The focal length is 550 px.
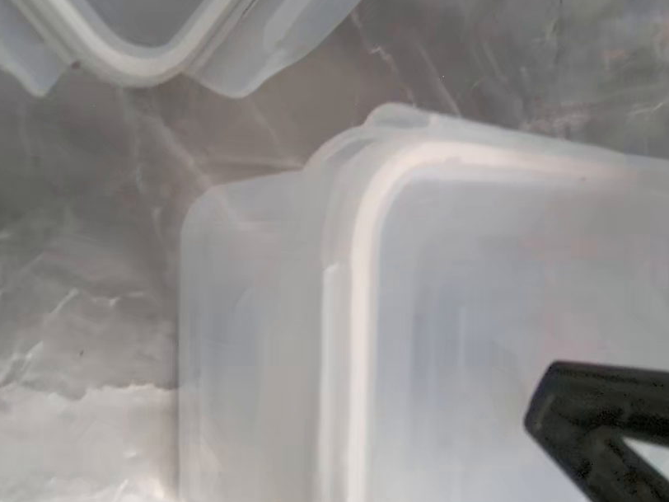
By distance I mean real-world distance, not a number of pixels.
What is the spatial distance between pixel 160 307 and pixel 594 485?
0.12 meters

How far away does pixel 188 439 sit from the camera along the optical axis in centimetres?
16.2

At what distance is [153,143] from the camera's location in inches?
6.12

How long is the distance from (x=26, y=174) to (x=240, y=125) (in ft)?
0.22

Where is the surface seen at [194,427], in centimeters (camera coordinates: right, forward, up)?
(-4.3, 16.2, -5.1)

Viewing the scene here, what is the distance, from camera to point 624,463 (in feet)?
0.43

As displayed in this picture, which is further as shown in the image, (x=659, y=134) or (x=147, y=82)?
(x=659, y=134)

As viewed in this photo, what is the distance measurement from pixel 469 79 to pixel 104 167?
0.554ft

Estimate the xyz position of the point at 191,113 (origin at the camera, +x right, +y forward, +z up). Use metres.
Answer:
(-0.044, 0.164, 0.038)

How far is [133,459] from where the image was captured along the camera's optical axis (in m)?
0.15

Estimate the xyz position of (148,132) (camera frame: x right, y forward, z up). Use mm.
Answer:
(-54, 155, 32)

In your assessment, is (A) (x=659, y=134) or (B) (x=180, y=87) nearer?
(B) (x=180, y=87)

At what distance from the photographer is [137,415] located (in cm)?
15.2

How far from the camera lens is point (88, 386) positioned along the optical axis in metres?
0.14

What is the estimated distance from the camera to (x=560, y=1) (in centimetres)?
30.4

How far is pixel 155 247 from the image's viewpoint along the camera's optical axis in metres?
0.16

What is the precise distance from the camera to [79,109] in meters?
0.14

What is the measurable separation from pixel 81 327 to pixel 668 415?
0.14 metres

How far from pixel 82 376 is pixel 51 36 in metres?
0.08
